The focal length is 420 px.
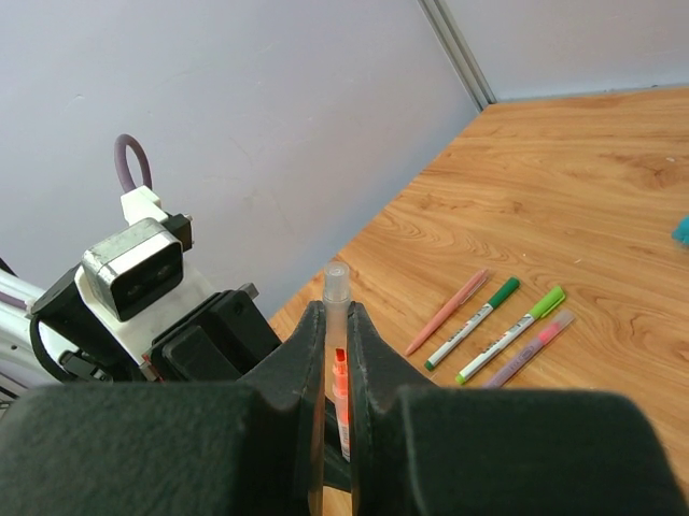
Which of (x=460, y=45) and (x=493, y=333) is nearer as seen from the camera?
(x=493, y=333)

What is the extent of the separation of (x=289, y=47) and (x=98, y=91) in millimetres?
316

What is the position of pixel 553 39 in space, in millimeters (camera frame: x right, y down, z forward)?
(334, -341, 651)

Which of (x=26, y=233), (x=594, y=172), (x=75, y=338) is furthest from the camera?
(x=26, y=233)

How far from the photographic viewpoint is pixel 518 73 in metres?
0.765

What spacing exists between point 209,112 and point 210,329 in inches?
22.63

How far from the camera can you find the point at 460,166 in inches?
29.39

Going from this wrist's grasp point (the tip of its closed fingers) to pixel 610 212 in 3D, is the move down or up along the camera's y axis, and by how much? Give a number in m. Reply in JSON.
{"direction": "up", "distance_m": 0.068}

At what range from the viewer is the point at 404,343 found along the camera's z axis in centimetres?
51.7

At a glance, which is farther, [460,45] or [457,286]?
[460,45]

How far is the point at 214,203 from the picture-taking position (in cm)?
74.9

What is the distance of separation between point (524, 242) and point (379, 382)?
48.5cm

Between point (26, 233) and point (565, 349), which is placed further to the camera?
point (26, 233)

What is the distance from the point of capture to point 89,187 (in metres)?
0.669

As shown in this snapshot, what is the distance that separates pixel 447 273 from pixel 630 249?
0.210 metres

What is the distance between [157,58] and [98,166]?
196 millimetres

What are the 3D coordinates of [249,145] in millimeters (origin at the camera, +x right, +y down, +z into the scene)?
(-165, -196, 745)

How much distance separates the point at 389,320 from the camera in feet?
1.856

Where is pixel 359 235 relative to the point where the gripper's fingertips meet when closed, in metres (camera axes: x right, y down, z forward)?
(0.040, -0.057, 0.651)

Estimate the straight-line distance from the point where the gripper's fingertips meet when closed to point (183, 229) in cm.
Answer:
11.5

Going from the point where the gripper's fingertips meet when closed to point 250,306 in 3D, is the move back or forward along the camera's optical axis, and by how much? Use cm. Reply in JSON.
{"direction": "forward", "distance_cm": 9.0}

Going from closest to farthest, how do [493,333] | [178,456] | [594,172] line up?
[178,456]
[493,333]
[594,172]

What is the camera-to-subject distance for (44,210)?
2.145ft

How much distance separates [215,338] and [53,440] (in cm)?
20.8

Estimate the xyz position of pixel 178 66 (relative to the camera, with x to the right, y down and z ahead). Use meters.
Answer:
(-0.264, -0.306, 0.671)

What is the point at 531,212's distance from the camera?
0.541 m

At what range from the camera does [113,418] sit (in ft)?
0.106
